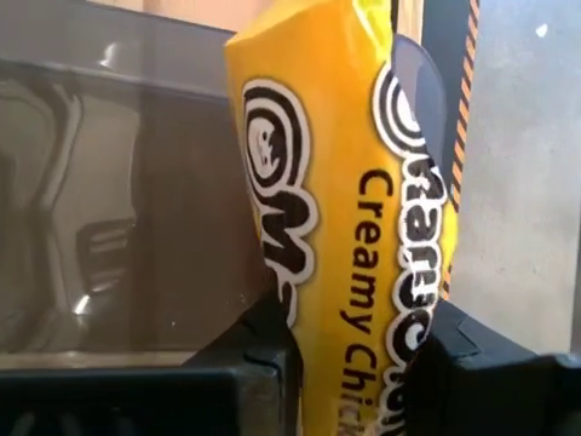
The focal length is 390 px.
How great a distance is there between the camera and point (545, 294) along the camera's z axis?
131.7cm

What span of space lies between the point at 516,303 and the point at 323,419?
1.451 metres

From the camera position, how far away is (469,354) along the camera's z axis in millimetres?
60

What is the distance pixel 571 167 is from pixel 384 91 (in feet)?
5.214

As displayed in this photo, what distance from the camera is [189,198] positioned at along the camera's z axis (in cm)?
18.1

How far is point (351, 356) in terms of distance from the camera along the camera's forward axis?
0.069 m

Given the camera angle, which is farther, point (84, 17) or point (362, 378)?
point (84, 17)

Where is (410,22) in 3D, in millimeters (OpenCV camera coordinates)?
(60, -97, 191)

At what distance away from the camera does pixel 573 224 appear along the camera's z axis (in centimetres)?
132.9

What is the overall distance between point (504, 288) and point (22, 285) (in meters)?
1.391

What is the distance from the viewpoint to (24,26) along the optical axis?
161mm

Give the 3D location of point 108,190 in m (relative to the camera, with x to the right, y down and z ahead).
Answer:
(-0.078, -0.012, 0.173)

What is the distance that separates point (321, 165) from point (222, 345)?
0.109ft

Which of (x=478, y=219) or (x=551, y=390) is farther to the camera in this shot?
(x=478, y=219)

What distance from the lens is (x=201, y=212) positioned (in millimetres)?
183

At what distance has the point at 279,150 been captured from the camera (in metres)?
0.064

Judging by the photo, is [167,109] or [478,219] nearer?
[167,109]
